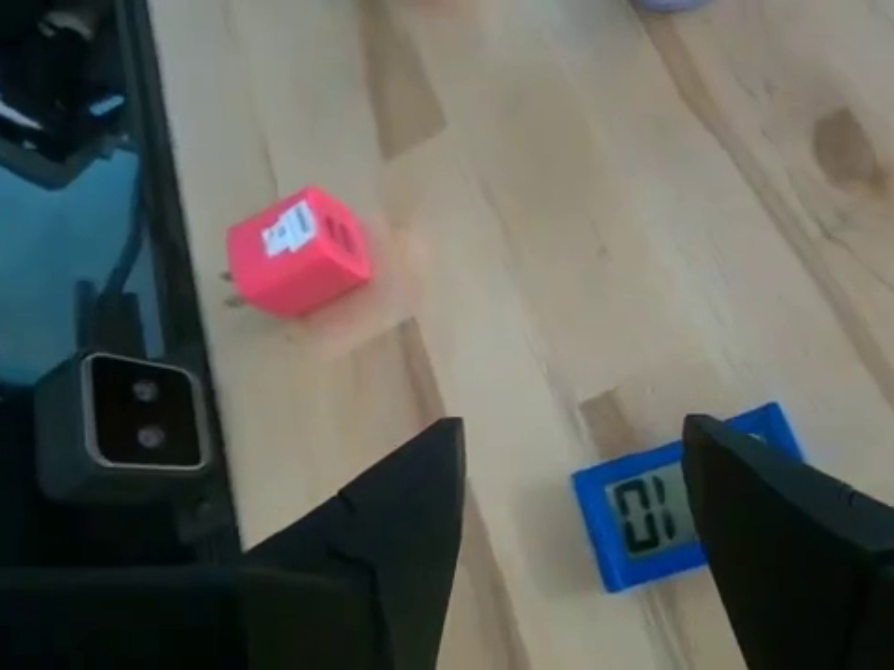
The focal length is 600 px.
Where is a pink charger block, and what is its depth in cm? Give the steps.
Location: (298, 259)
Endpoints: (272, 205), (322, 304)
Apparent span = sqrt((322 - 272)^2 + (304 - 205)^2) = 111 px
Actual span: about 4.1 cm
Distance from the camera = focal length * actual span / apparent span = 600 * 4.1 / 111 = 22.2 cm
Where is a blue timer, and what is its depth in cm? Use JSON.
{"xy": [630, 490], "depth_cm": 17.3}
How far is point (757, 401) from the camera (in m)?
0.181
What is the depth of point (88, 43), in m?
0.928
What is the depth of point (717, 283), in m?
0.194
